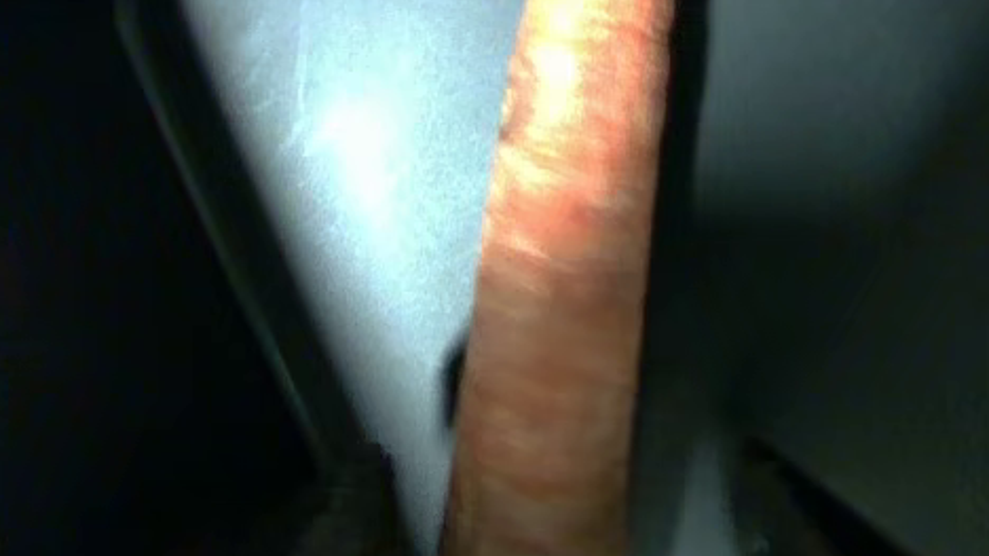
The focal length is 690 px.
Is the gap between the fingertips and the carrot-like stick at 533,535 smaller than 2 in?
yes
